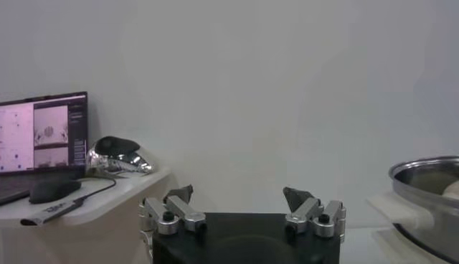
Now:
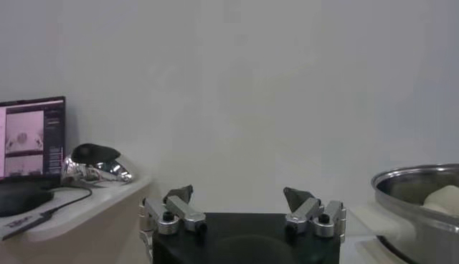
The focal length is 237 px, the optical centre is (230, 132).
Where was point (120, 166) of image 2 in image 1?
[140, 157]
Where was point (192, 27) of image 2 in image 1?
[207, 21]
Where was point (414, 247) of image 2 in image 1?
[432, 234]
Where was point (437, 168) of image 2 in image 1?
[456, 159]
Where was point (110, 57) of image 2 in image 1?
[129, 52]
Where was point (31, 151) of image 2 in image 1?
[57, 144]
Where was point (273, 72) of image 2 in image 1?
[288, 64]
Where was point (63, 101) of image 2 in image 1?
[85, 96]
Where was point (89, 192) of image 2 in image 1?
[113, 182]
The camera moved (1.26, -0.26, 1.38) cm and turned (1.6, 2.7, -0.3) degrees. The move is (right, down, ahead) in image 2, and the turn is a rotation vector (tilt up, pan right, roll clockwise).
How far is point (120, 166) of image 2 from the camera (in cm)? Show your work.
Match in image 1: (140, 157)
Lens distortion: small
Corrected for the turn = (140, 157) rotated by (-1.6, -2.7, 0.3) degrees = (126, 164)
Disparity in x = 126 - 120 = 6 px, too small to triangulate
Depth: about 64.0 cm
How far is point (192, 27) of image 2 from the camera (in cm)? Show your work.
Match in image 1: (207, 21)
Lens distortion: small
Corrected for the turn = (207, 21) rotated by (-1.6, -2.7, 0.3) degrees = (197, 28)
Disparity in x = 197 - 192 = 5 px, too small to triangulate
Depth: about 67.2 cm
